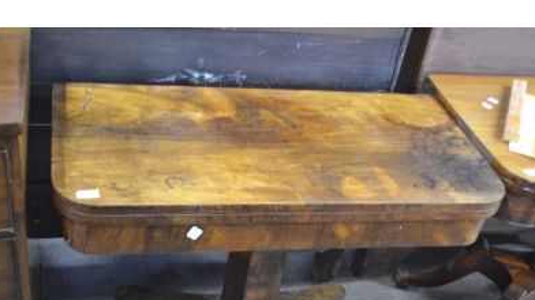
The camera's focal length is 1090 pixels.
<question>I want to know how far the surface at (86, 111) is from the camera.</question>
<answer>7.4 ft</answer>
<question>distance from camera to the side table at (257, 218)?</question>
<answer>6.9 ft</answer>
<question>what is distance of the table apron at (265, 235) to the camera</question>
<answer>7.1 ft</answer>
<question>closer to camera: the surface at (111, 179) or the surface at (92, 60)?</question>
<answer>the surface at (111, 179)</answer>
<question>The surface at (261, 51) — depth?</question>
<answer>8.4 ft</answer>
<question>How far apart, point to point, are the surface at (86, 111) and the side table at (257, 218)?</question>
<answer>1.5 ft</answer>
